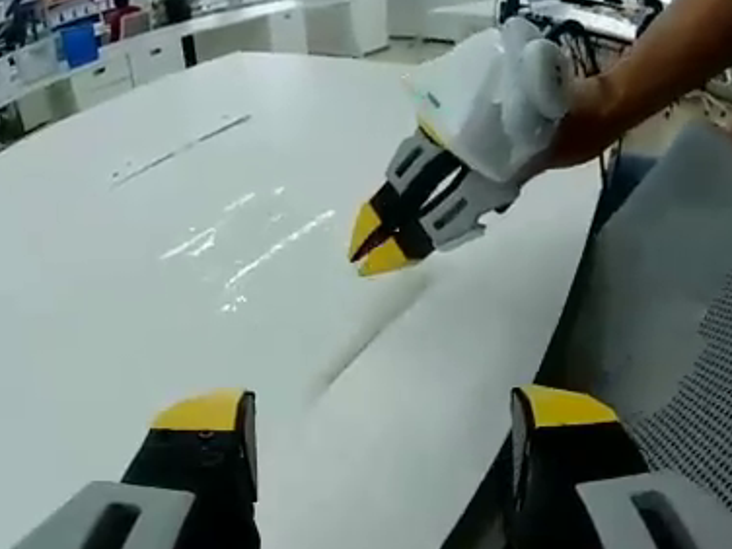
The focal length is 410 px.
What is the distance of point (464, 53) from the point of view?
0.176 m

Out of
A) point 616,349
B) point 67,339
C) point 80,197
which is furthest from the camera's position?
point 80,197

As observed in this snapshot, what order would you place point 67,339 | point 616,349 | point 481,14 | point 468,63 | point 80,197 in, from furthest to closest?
point 481,14 > point 80,197 > point 67,339 > point 616,349 > point 468,63

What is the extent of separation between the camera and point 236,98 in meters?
0.790

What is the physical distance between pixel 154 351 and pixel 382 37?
4.654m

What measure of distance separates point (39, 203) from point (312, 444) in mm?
579

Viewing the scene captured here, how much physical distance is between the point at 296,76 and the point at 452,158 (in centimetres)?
77.5

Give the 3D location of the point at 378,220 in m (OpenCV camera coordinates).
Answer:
(0.009, -0.039, 0.301)

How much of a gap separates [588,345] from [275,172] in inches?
16.38

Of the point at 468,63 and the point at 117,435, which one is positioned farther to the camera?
the point at 117,435

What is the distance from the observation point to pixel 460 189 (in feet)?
0.825

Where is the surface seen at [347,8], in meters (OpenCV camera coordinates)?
(-0.202, -2.588, 3.454)

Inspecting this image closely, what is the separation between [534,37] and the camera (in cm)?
15.4

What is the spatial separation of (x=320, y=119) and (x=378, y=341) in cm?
47.0

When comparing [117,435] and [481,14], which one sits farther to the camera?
[481,14]

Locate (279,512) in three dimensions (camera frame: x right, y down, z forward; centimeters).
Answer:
(-4.9, 14.0, 20.7)

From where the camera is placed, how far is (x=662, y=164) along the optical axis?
0.927ft

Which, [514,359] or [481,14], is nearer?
[514,359]

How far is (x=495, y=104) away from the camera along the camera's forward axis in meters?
0.170

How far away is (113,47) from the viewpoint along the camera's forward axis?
2.035m

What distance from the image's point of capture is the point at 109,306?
0.335m

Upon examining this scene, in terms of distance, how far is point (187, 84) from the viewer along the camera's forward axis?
3.057ft

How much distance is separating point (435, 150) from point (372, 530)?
0.239 meters
